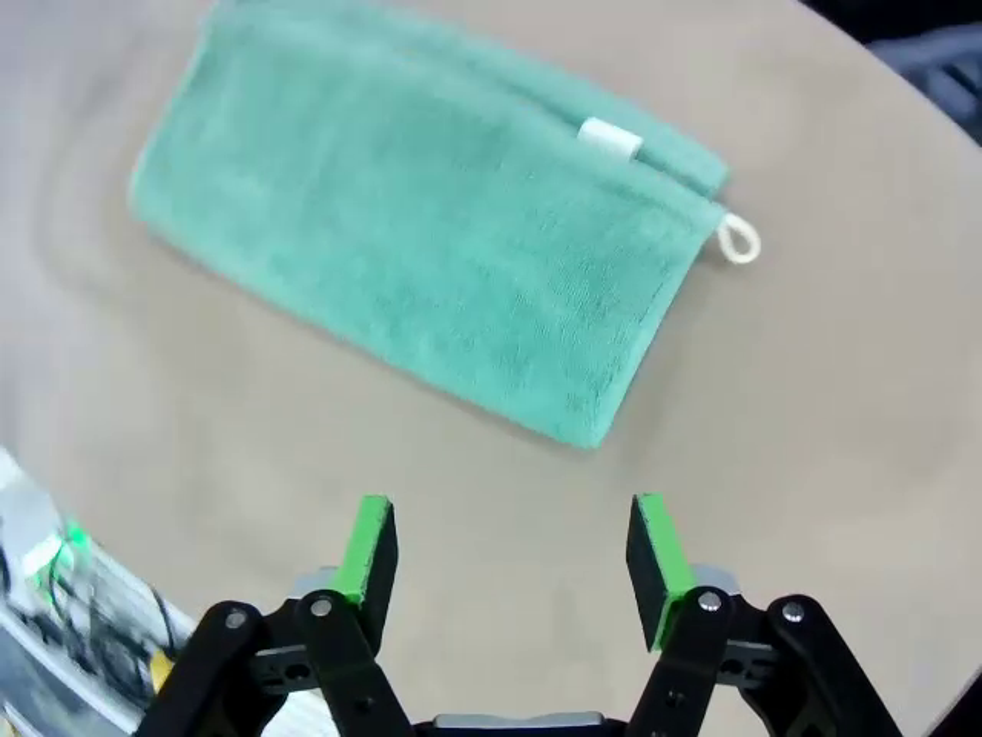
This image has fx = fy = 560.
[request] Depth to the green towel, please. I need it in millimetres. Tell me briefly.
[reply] The green towel appears at a camera distance of 300 millimeters.
